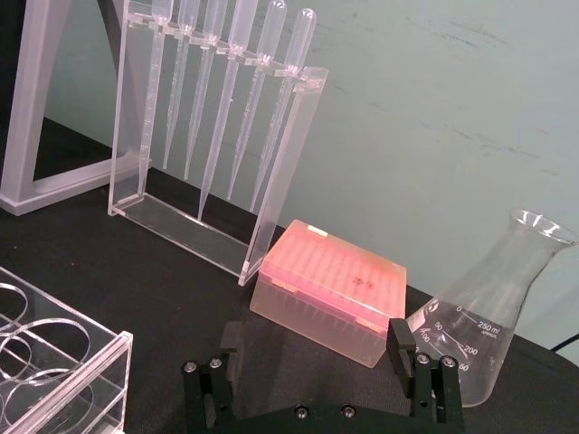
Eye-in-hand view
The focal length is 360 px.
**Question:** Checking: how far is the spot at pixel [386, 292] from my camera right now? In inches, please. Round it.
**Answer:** 11

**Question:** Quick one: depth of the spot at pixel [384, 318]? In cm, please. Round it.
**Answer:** 26

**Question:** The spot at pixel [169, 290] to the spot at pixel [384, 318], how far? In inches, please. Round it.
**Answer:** 7

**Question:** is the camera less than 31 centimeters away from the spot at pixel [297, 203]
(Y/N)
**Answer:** N

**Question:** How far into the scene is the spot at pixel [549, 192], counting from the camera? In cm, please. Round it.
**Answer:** 56

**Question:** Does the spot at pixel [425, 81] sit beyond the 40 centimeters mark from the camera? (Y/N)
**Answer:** Y

